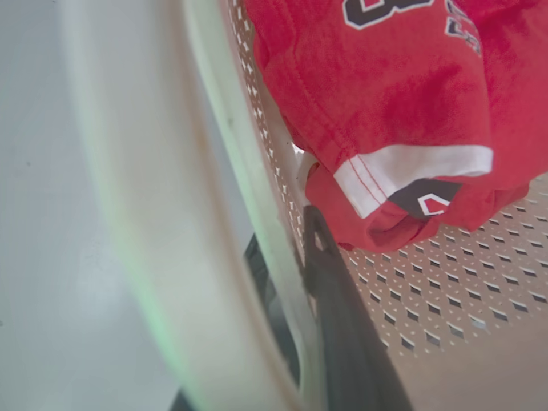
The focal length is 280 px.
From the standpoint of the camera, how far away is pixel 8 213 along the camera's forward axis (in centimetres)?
34.2

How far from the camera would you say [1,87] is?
0.30m

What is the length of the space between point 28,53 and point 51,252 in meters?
0.23

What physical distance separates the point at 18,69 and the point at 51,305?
27.9 centimetres

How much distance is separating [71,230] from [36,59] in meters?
0.19

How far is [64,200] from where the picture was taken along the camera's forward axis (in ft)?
1.12

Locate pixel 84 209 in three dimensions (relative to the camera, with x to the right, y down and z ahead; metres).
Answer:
(-0.221, 0.005, 0.344)

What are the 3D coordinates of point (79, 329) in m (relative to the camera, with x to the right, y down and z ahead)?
(-0.251, 0.160, 0.379)

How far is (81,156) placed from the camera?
326 millimetres

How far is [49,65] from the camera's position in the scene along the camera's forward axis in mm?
295

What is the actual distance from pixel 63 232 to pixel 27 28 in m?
0.22

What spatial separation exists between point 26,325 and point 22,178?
196mm

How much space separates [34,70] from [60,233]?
18.3 centimetres

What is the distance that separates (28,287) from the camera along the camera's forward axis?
0.37 meters

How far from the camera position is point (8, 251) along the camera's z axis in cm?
35.7

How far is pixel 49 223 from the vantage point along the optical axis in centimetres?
35.0

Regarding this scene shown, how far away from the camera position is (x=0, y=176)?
1.074 feet

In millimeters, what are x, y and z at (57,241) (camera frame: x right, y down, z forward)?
(-262, 44, 356)
